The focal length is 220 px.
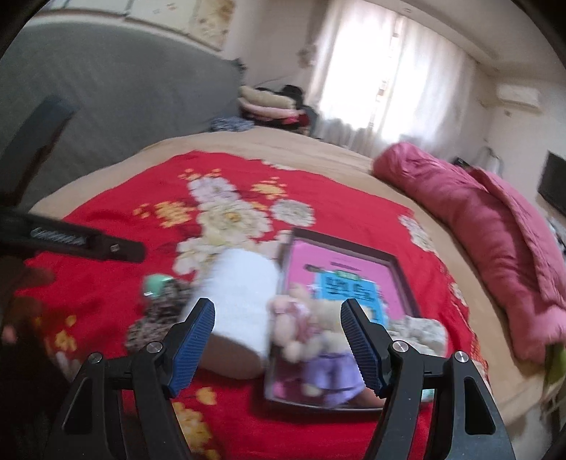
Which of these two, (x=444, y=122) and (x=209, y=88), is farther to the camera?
(x=444, y=122)

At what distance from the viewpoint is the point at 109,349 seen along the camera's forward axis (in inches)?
6.72

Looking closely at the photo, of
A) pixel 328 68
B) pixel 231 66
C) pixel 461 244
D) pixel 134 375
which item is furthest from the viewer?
pixel 328 68

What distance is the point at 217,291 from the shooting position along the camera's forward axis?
0.199 m

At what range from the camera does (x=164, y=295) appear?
0.218 metres

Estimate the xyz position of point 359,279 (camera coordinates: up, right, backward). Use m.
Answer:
(-0.086, 0.135, -0.375)

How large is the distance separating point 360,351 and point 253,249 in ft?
1.015

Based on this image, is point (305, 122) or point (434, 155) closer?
point (305, 122)

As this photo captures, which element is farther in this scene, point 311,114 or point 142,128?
point 311,114

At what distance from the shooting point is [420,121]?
2355mm

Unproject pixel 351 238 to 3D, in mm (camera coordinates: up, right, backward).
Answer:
(-19, 161, -513)

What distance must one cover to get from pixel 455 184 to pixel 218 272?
41.62 inches

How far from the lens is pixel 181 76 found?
89.3 centimetres

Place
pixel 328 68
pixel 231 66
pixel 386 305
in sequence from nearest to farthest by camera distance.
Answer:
pixel 386 305
pixel 231 66
pixel 328 68

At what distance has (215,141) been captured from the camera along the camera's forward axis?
3.316 ft

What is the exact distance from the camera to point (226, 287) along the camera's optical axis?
0.207 m

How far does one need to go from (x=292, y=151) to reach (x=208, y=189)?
2.270ft

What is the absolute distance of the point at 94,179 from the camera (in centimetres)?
48.6

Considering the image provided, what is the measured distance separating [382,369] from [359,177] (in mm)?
1070

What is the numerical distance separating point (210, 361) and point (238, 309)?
0.064 meters

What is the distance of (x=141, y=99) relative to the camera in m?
0.683

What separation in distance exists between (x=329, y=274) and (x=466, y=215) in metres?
0.713

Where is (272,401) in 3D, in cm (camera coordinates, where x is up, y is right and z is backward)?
(-15.0, -0.9, -15.4)
